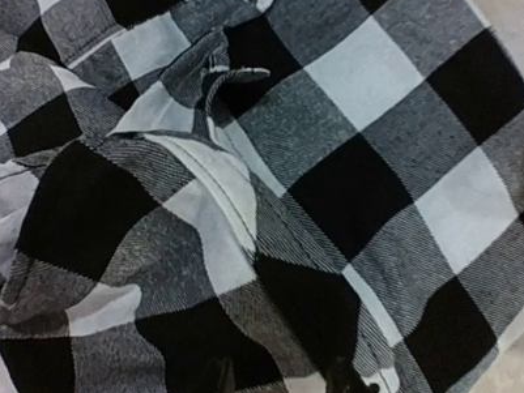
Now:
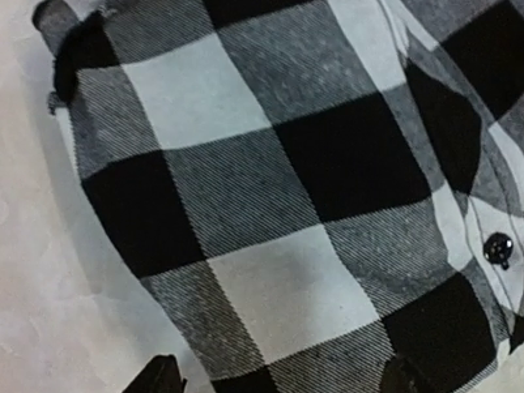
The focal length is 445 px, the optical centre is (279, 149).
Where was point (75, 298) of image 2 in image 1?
out of view
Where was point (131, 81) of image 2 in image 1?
hidden
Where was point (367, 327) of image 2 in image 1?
out of view
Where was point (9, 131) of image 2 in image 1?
out of view
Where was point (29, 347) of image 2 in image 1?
out of view
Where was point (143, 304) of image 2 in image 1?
out of view
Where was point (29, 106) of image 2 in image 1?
out of view
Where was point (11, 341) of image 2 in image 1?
out of view
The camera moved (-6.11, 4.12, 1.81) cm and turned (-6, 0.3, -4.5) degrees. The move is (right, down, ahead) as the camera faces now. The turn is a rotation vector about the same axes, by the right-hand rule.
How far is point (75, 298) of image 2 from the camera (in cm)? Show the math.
In image 1: out of view, so can't triangulate
Depth by eye ≈ 16.8 cm
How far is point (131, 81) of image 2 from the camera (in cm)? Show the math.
In image 1: hidden, so can't triangulate
Depth by eye ≈ 15.3 cm
